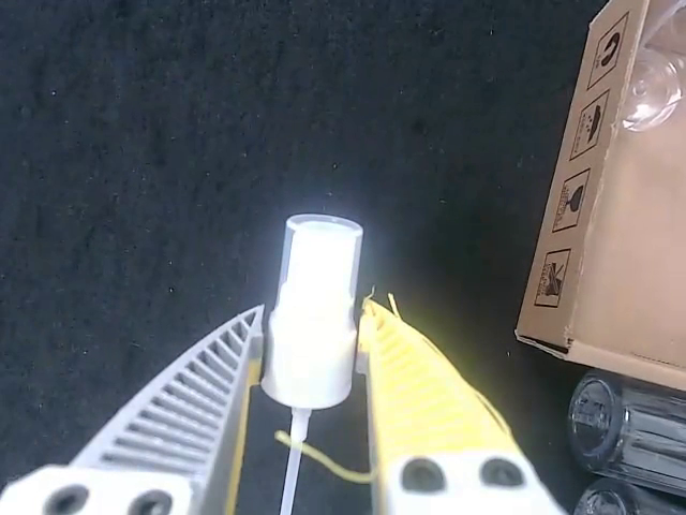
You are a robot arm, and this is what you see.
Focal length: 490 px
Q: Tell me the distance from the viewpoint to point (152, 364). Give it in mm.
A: 217 mm
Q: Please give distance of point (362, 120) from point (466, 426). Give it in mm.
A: 162 mm
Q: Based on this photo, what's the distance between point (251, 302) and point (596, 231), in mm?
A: 155 mm
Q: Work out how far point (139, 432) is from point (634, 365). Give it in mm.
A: 153 mm
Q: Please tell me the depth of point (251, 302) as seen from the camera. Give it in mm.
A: 217 mm
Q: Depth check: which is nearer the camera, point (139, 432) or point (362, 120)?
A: point (139, 432)
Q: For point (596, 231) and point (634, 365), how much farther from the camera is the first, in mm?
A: 53 mm
